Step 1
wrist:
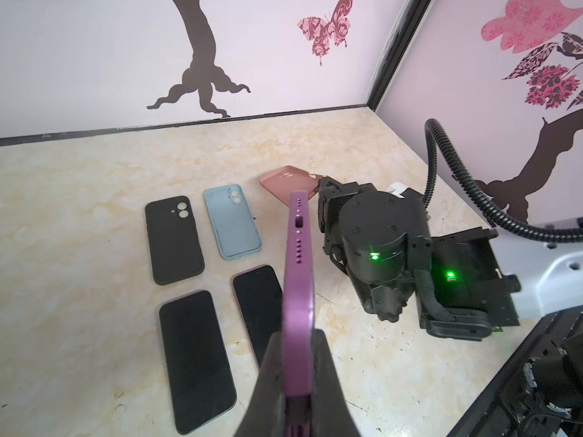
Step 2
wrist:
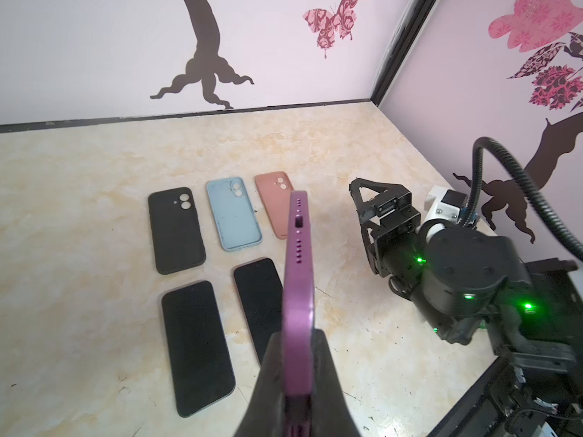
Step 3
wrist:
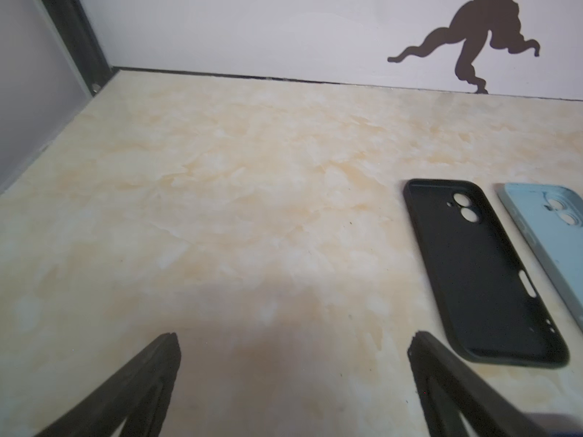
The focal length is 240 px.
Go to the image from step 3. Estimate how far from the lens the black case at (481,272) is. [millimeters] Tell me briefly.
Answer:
Looks like 194 millimeters.
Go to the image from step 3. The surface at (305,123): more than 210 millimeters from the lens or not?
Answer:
yes
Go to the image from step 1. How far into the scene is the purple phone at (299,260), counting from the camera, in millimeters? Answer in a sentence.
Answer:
The purple phone at (299,260) sits about 81 millimeters away.
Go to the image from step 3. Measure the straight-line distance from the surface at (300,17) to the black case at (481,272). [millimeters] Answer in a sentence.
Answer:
I'd say 376 millimeters.
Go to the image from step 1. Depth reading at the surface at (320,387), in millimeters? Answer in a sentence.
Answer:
I'd estimate 67 millimeters.
